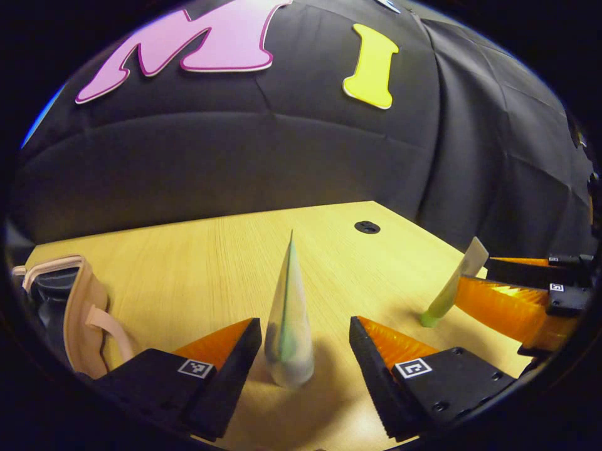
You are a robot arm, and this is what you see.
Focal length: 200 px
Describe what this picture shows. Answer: A gripper with orange and black fingers is positioned around a pale, tapered tube on a light wooden table, with dark fabric and large letters behind it.
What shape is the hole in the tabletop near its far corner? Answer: Round or oval
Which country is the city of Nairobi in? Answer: Nairobi is in Kenya.
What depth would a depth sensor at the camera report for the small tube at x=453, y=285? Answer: 151 millimeters.
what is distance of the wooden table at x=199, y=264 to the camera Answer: 258 millimeters.
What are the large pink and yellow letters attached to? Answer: The letters are on the dark fabric behind the table.
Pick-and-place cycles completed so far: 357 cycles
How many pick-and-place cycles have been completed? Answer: So far, 357 cycles have been completed.
